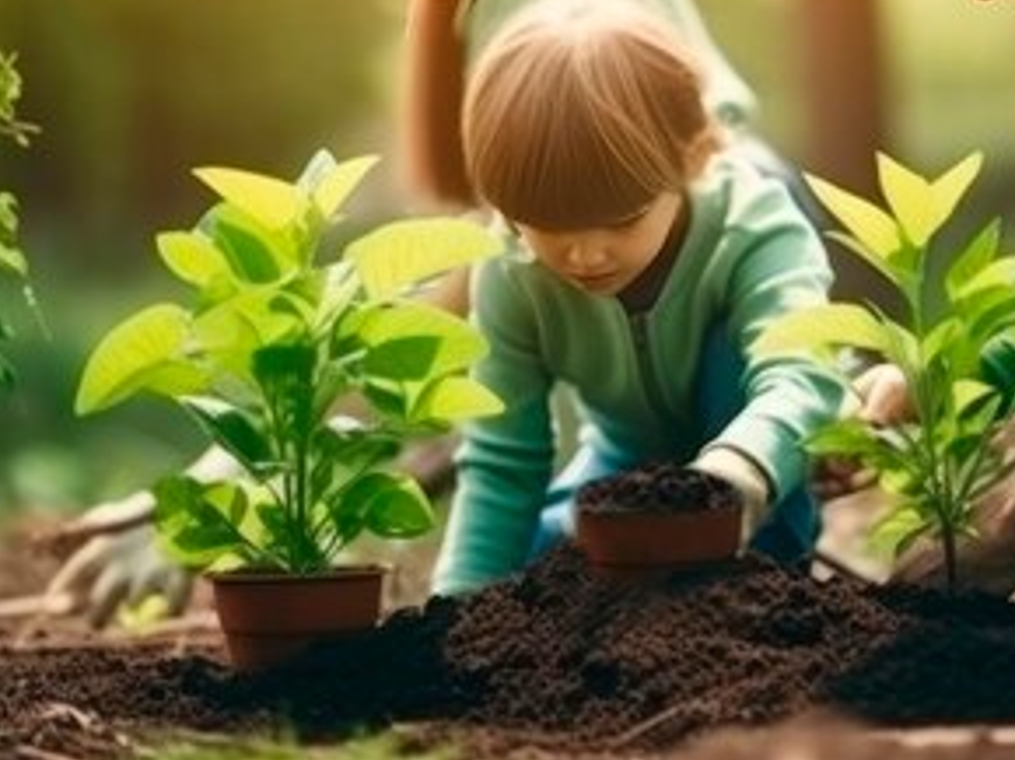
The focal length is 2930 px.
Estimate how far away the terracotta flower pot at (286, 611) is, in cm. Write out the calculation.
Endpoints: (216, 617), (382, 610)
Physical span ≈ 26.0 cm
Span in pixels = sqrt((382 - 216)^2 + (617 - 610)^2) = 166 px
Depth = focal length * physical span / span in pixels = 2930 * 26.0 / 166 = 458.9 cm
